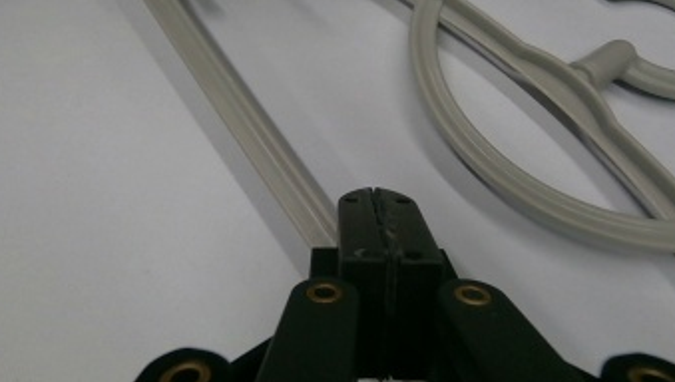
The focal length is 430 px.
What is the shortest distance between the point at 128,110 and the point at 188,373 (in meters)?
0.122

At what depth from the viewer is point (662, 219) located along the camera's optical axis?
133 millimetres

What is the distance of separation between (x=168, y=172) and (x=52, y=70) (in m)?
0.067

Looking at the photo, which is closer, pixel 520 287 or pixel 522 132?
pixel 520 287

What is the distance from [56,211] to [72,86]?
0.051m

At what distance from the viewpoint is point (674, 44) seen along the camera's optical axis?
17.2 centimetres

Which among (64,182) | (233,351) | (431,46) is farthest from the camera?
(431,46)

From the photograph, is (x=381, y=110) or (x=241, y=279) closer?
(x=241, y=279)

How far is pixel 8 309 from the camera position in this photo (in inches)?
4.78

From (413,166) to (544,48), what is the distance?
0.077 metres

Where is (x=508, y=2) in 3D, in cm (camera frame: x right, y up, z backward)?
(7.1, 7.8, -18.0)

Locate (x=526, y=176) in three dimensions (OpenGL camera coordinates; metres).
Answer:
(0.060, 0.005, -0.137)

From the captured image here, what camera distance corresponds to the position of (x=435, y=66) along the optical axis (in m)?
0.155

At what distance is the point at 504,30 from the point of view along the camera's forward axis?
16.3 centimetres

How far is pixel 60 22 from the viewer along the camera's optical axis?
171mm

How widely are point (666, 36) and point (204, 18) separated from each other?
0.185 metres

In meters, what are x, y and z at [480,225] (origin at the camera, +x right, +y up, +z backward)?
(0.045, -0.011, -0.135)

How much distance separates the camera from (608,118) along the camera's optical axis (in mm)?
147

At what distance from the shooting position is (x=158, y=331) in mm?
119

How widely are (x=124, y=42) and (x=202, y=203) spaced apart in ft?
0.262

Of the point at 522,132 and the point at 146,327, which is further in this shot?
the point at 522,132

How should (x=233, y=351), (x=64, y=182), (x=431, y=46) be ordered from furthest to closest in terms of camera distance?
(x=431, y=46), (x=64, y=182), (x=233, y=351)

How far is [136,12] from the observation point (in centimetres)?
17.4
